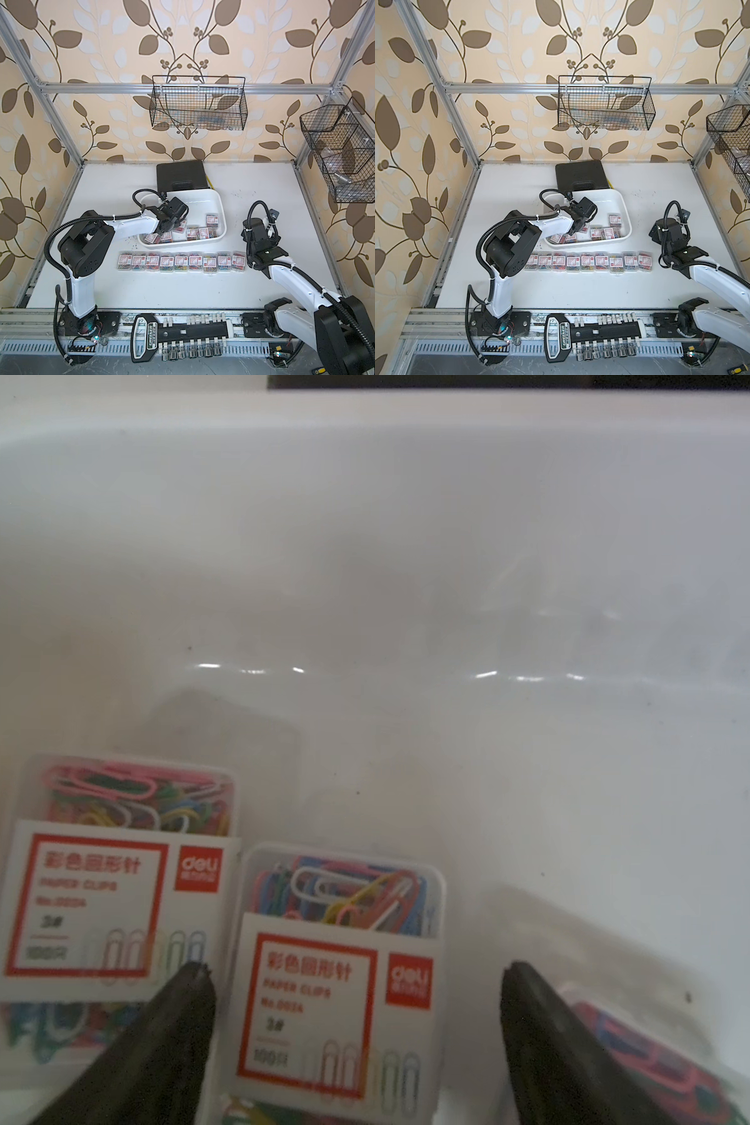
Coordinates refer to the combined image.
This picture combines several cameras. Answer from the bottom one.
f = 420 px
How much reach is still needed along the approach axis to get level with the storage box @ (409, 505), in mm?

34mm or so.

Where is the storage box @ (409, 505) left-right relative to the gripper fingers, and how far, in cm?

Roughly 1.0cm to the right.

